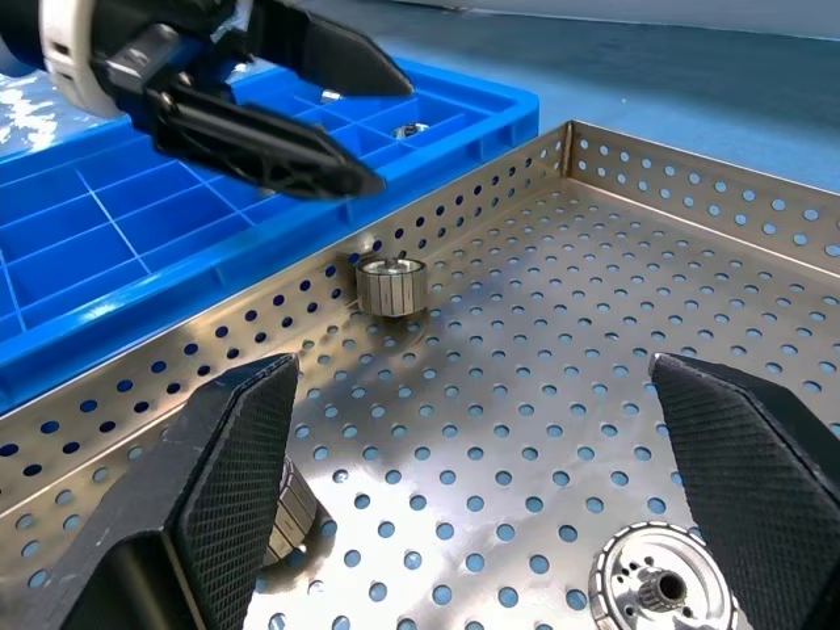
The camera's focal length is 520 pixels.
Q1. What is the distance between the camera and the shiny ribbed metal roller at (x=391, y=285)? Give it in m. Tell me briefly.
A1. Depth: 0.257 m.

Q2. Could you tell me the width of the shiny ribbed metal roller at (x=391, y=285)? Give it in m. Tell me briefly.
A2. Around 0.036 m, I'd say.

